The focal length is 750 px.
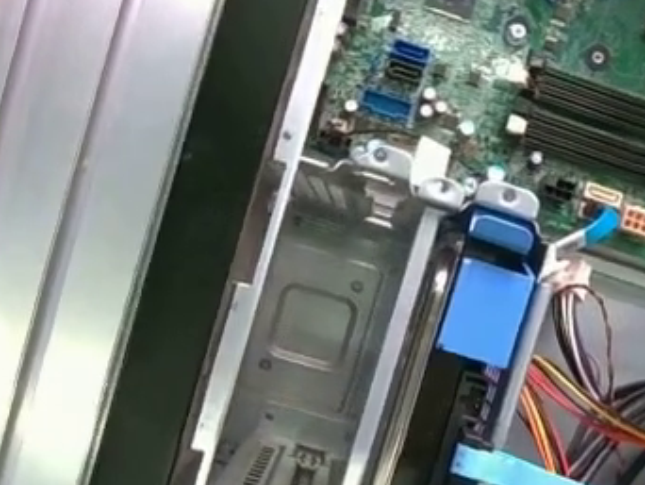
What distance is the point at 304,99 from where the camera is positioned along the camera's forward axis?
0.20 meters

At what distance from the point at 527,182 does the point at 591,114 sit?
0.04 metres

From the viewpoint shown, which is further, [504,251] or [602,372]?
[602,372]

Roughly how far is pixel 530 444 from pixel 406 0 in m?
0.22

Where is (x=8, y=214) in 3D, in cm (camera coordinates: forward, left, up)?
(37.8, 14.7, 1.2)

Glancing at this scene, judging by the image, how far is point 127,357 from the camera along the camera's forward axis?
0.629ft

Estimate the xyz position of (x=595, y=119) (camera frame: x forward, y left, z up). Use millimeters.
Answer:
(342, -127, 57)

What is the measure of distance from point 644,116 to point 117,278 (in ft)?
0.86

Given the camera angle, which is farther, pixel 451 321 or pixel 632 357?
pixel 632 357

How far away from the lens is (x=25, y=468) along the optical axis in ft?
1.22

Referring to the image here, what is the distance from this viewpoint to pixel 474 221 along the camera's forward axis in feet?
0.67

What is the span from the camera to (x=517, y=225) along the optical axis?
0.20 m

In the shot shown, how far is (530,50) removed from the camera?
1.151 feet

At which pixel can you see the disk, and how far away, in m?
(434, 438), 0.208 m

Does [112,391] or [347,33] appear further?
[347,33]

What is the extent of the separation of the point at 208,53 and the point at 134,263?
198 millimetres

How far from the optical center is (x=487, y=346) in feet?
0.67

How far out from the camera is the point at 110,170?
376 mm
